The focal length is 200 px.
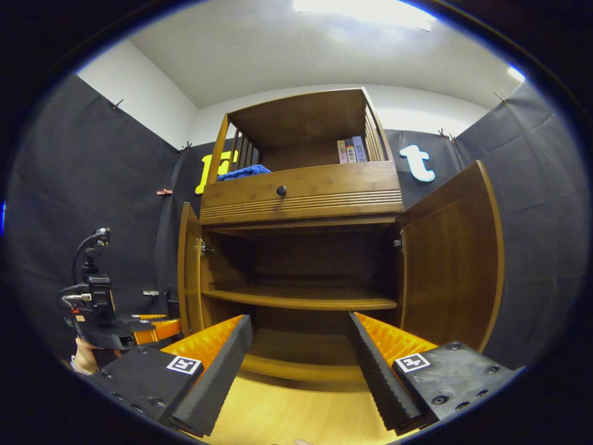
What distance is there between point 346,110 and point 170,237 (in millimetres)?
1232

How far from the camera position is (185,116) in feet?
5.473

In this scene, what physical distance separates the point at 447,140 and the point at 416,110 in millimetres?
654

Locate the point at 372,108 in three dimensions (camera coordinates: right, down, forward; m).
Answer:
(0.249, -0.429, 0.520)

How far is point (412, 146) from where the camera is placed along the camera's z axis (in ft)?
3.278

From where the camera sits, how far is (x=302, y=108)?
0.703 meters

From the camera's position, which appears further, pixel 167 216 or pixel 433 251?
pixel 167 216

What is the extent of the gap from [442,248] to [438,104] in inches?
88.79

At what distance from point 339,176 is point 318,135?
0.538 m

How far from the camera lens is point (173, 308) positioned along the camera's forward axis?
897mm

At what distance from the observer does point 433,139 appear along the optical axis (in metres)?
1.012

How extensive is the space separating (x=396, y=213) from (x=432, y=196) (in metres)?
0.177

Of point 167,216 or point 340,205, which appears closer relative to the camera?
point 340,205

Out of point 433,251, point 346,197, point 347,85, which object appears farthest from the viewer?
point 347,85

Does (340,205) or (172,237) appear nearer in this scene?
(340,205)

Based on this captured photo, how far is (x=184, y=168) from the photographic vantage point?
1.202 m

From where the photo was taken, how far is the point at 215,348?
0.086 meters

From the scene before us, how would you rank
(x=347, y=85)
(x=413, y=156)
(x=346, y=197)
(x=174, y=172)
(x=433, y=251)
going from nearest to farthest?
(x=433, y=251) → (x=346, y=197) → (x=413, y=156) → (x=174, y=172) → (x=347, y=85)

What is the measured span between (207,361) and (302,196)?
0.454 meters

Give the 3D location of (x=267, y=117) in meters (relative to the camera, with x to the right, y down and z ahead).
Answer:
(-0.131, -0.531, 0.765)

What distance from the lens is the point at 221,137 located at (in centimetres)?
68.9

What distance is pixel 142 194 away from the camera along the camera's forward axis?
92.5 centimetres

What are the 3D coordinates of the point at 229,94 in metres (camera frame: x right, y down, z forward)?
(-0.783, -1.708, 1.768)
